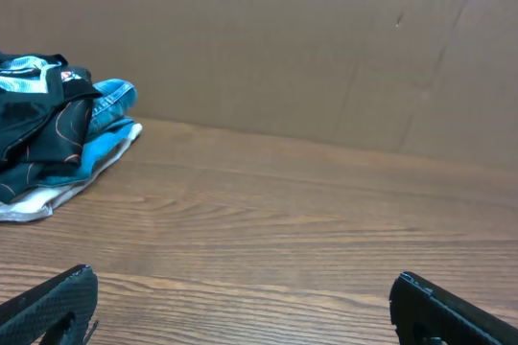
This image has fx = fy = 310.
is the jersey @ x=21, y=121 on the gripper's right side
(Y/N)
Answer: N
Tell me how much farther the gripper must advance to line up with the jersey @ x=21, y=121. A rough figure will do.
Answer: 24 centimetres
